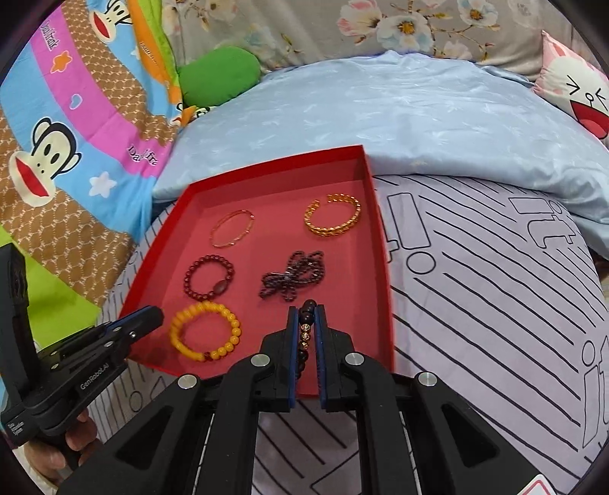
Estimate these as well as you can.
Is the spot at (278, 253) farther from the camera than the spot at (370, 365), or is it the other way around?
spot at (278, 253)
depth from camera for the spot at (495, 292)
Measure in mm. Leave out the unit.
146
camera to the spot at (231, 82) distance pls
Measure in mm. Leave out the unit.
687
Camera-wise, the spot at (467, 91) or the spot at (385, 324), which is closer?
spot at (385, 324)
How far away from the viewer does the spot at (323, 234) sit (mm)? Leave out the unit.
230
